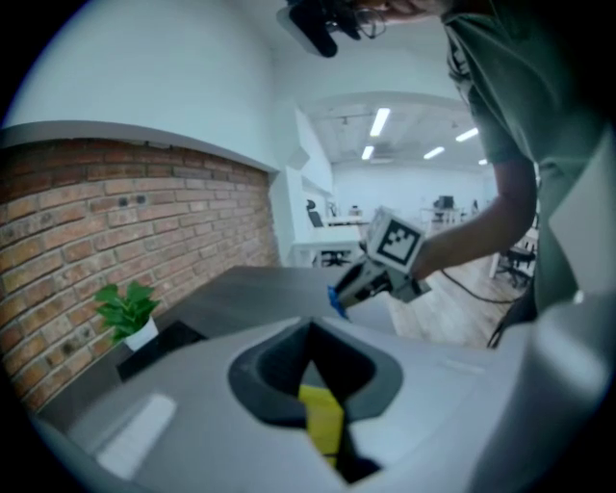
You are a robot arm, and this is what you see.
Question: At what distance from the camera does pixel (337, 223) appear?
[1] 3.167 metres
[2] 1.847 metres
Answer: [1] 3.167 metres

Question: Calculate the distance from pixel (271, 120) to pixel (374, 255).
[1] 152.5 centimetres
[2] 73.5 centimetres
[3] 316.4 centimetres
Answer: [1] 152.5 centimetres

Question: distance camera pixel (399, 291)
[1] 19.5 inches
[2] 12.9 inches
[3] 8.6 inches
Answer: [3] 8.6 inches

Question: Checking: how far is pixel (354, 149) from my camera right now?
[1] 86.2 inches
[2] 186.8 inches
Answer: [2] 186.8 inches

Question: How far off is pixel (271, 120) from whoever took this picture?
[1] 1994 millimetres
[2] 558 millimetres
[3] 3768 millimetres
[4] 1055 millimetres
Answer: [4] 1055 millimetres

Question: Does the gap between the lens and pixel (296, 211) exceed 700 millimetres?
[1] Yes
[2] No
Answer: [1] Yes

